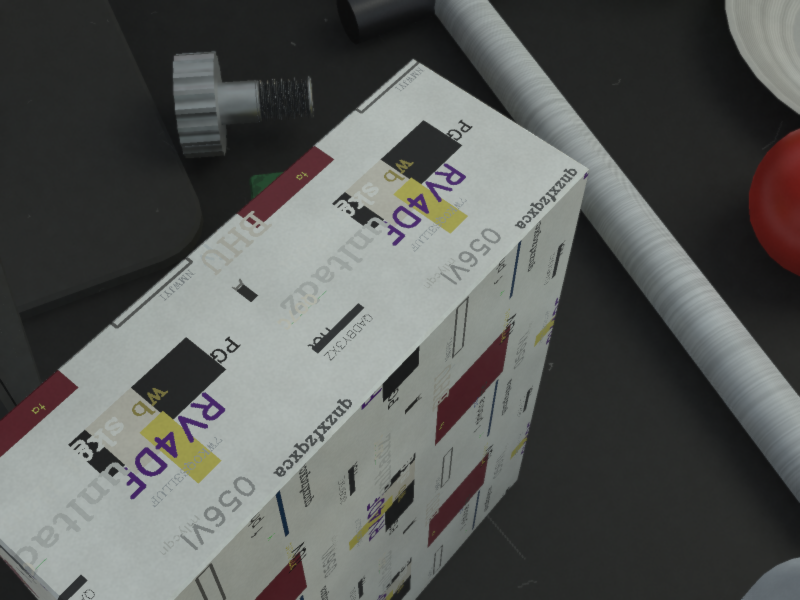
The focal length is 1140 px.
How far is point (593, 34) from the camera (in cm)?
59.1
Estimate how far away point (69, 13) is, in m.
0.583
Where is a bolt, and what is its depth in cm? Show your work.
Pixel: (226, 103)
Endpoints: (175, 106), (311, 96)
Apparent size = √((311 − 175)² + (106 − 96)²) = 136 px
Physical size ≈ 6.2 cm
Depth = focal length × physical size / apparent size = 1140 × 6.2 / 136 = 52.0 cm
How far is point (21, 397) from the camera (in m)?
0.290
